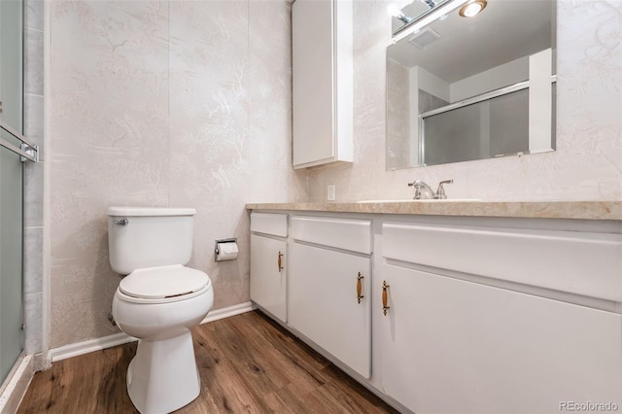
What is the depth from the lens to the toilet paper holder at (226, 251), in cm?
177.5
